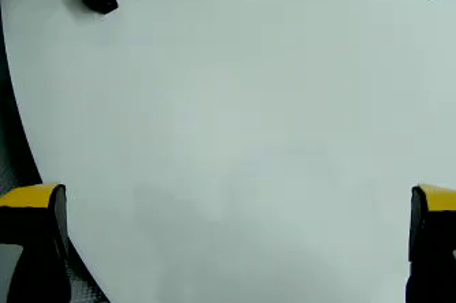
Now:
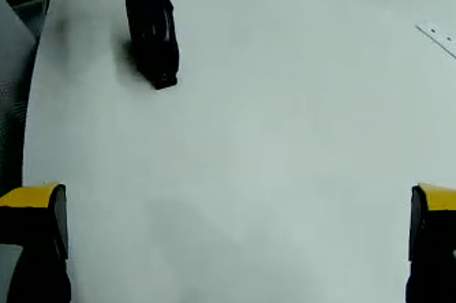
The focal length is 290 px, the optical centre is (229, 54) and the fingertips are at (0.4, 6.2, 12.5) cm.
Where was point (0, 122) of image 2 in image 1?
out of view
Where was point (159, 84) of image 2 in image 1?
[104, 10]
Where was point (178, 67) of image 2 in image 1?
out of view
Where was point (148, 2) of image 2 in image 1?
out of view
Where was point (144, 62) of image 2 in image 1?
out of view
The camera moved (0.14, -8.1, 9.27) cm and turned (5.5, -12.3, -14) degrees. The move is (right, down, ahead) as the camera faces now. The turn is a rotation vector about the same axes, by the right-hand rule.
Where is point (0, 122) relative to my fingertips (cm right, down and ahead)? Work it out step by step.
Match in image 1: out of view, so can't triangulate
Depth by eye: about 22.2 cm
Right of the camera: about -23.3 cm
Down from the camera: about 6.9 cm
Offset = (right, down, depth) - fingertips = (-23.3, 6.9, 22.2) - (0.4, 6.2, 12.5) = (-23.7, 0.7, 9.7) cm
Would closing now pinch that exact spot? no
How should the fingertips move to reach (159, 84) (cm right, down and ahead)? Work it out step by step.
Match in image 1: (104, 10)
Lens distortion: too large to triangulate
Depth by eye: about 29.0 cm
Right of the camera: about -7.2 cm
Down from the camera: about 3.1 cm
Offset = (right, down, depth) - fingertips = (-7.2, 3.1, 29.0) - (0.4, 6.2, 12.5) = (-7.6, -3.1, 16.5) cm
Would closing now pinch that exact spot? no
